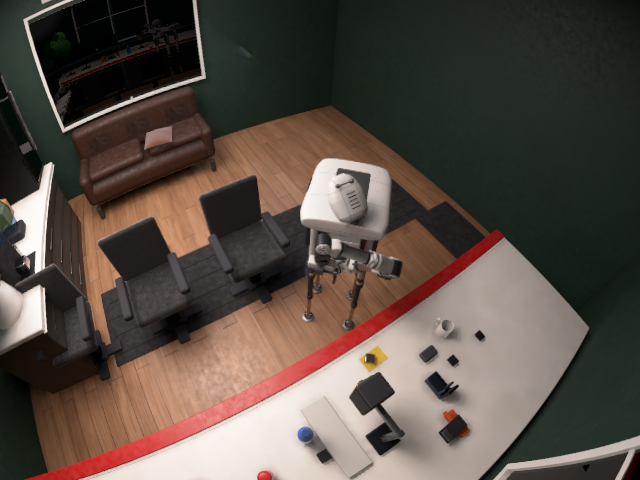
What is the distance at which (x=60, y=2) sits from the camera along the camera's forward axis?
169.1 cm

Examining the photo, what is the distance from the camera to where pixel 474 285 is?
187.0 centimetres

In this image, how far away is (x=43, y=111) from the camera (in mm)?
2376

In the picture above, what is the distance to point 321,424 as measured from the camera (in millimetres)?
1311

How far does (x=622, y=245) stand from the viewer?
1835mm

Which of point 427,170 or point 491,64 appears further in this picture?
point 427,170

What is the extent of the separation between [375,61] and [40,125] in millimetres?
4243

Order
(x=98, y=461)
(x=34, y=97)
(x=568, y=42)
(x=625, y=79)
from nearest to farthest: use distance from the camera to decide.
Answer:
(x=98, y=461), (x=625, y=79), (x=568, y=42), (x=34, y=97)

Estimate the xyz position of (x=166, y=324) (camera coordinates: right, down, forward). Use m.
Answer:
(-1.275, 0.702, 2.335)

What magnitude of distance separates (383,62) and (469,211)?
2138 millimetres

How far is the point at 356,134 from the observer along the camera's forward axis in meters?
4.341

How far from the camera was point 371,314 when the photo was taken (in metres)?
2.575

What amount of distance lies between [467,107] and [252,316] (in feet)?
9.537

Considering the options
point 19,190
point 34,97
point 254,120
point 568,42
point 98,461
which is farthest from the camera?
point 254,120

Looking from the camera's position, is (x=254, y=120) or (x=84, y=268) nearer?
(x=84, y=268)

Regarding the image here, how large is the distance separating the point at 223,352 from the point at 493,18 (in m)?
3.721

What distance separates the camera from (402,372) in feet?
4.955

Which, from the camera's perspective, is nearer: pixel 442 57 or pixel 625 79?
pixel 625 79

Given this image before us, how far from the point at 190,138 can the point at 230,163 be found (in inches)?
27.57

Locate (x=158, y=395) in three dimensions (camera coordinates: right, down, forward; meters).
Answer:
(-1.249, 1.202, 2.004)

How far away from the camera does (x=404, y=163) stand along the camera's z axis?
395.4cm

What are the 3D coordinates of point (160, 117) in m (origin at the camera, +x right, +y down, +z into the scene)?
(-1.872, -1.438, 3.171)

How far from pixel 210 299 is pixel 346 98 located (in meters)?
3.552
